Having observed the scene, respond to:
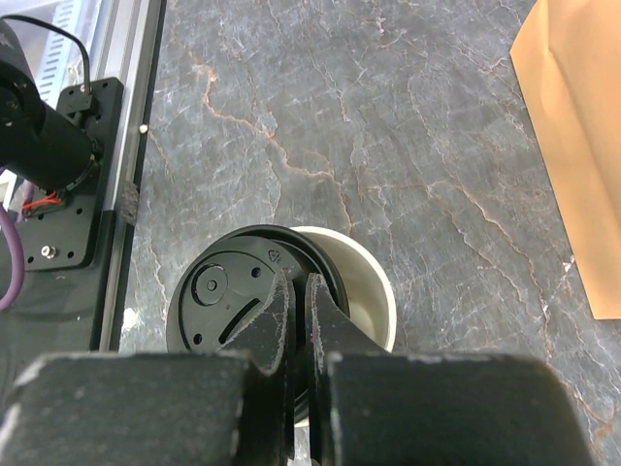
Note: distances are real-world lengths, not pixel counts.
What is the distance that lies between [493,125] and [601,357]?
0.552 feet

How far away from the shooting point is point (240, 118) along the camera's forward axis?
1.110 feet

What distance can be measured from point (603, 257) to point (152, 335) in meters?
0.29

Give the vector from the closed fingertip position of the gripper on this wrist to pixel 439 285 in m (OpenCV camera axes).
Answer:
(0.088, 0.014, 0.101)

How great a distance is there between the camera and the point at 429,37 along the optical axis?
0.32 m

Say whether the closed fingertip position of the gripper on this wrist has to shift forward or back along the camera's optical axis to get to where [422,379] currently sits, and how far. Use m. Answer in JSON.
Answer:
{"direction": "back", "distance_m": 0.116}

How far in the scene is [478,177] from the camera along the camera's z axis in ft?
0.89

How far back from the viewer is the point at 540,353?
8.78 inches

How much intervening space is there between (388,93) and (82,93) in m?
0.30

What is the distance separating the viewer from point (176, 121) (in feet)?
1.16

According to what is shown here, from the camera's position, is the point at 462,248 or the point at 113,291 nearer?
the point at 462,248

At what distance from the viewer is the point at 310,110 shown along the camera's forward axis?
0.32 metres

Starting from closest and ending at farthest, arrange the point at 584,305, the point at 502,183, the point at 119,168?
the point at 584,305, the point at 502,183, the point at 119,168

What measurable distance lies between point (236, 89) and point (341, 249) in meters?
0.23

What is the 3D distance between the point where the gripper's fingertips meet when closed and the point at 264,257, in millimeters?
25

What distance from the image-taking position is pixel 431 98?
0.30m

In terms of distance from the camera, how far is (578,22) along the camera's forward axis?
7.70 inches

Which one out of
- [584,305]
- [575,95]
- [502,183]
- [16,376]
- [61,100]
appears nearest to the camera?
[575,95]

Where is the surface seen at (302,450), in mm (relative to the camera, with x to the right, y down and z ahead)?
(-4, 134, 233)

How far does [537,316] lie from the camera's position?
0.756 ft

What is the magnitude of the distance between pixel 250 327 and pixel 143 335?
0.23 metres

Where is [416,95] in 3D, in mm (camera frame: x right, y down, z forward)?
(87, -112, 306)

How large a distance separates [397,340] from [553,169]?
0.15 m

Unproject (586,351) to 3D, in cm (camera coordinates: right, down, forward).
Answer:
(16.2, 6.9, 21.8)

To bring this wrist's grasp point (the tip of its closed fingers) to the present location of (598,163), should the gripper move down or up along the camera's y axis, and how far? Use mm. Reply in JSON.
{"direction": "up", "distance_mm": 57}

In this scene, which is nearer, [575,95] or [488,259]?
[575,95]

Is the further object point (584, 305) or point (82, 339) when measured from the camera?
point (82, 339)
